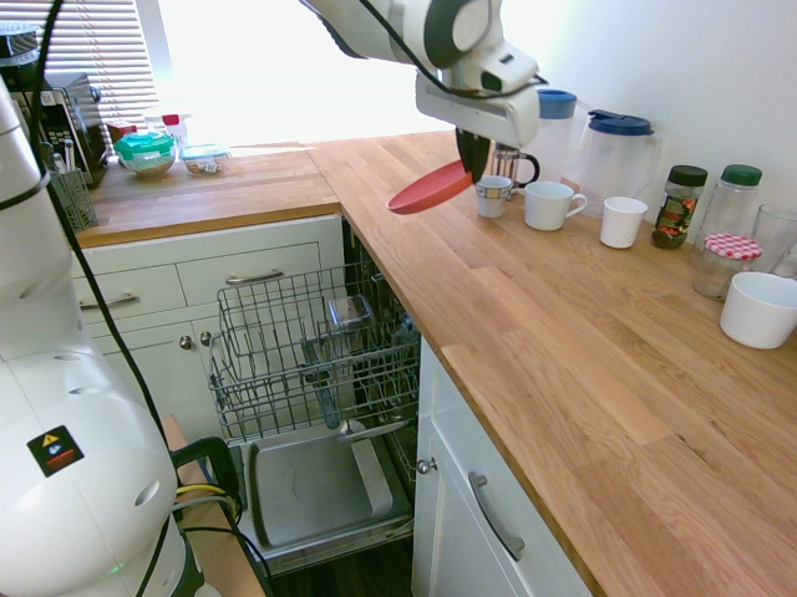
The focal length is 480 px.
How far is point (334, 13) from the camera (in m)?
0.535
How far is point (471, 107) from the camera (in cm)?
67.2
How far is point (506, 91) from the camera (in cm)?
59.9
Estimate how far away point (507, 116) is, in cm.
63.8
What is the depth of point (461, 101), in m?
0.680
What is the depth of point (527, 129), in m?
0.640
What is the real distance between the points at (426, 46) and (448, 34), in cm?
2.6
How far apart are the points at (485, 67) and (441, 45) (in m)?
0.107
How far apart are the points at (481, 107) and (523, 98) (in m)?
0.066
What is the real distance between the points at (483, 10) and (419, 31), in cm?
8.4
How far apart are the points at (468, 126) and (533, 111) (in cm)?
9.9
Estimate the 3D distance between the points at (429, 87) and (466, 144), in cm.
9.9
